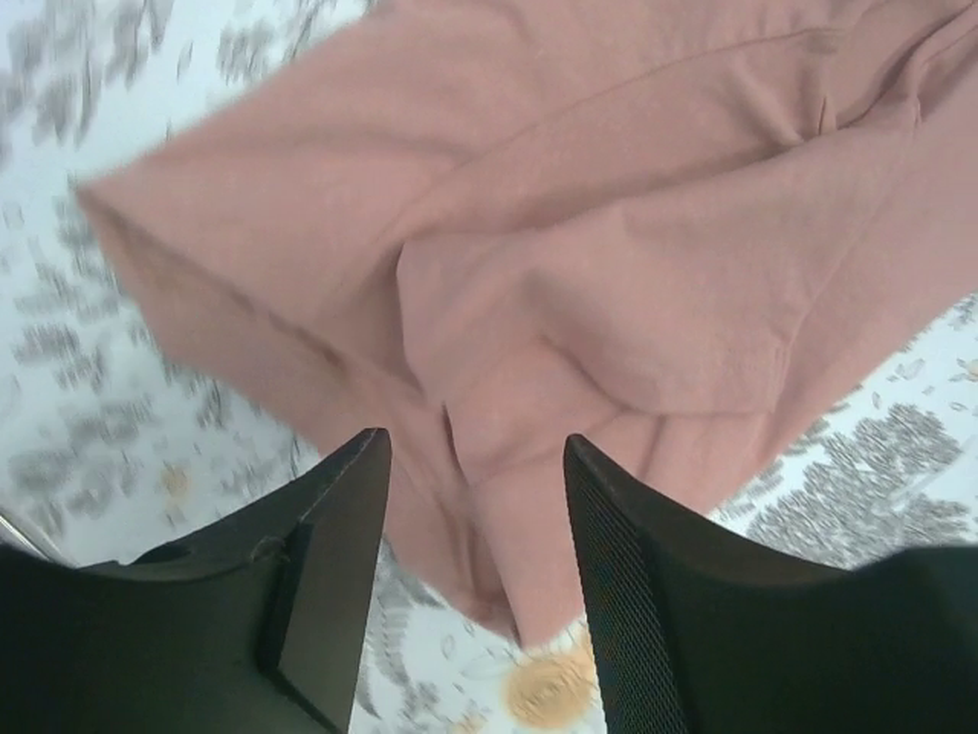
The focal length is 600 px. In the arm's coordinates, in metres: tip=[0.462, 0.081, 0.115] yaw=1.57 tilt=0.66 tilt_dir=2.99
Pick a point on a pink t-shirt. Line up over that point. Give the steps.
Pink t-shirt: pixel (612, 230)
Spot straight below the gripper: (452, 378)
Error right in the picture ≈ 0.054 m
Error up in the picture ≈ 0.052 m
Picture right, in the arm's axes = (cos(yaw), sin(yaw)) = (cos(1.57), sin(1.57)) = (0.001, 1.000)
Picture up, in the arm's axes = (-sin(yaw), cos(yaw)) = (-1.000, 0.001)
Move = error right × picture right + error up × picture up = 0.054 × (0.001, 1.000) + 0.052 × (-1.000, 0.001) = (-0.052, 0.054) m
New position = tip + move = (0.462, 0.081) + (-0.052, 0.054) = (0.410, 0.135) m
Distance to move = √((-0.052)² + 0.054²) = 0.075 m
Already lined up (within 0.02 m)? 0.075 ≥ 0.02, so no
